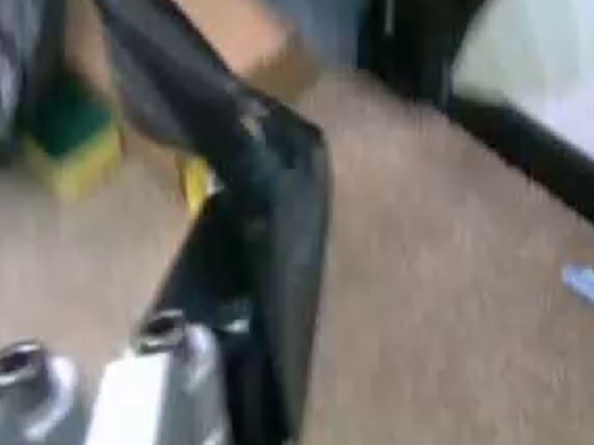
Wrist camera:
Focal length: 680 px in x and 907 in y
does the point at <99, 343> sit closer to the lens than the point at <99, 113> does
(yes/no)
Yes

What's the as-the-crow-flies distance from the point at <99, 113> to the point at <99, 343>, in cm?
18.5 centimetres

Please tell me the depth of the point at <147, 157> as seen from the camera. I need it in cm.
65.6 centimetres

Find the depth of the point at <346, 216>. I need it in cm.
66.3 centimetres

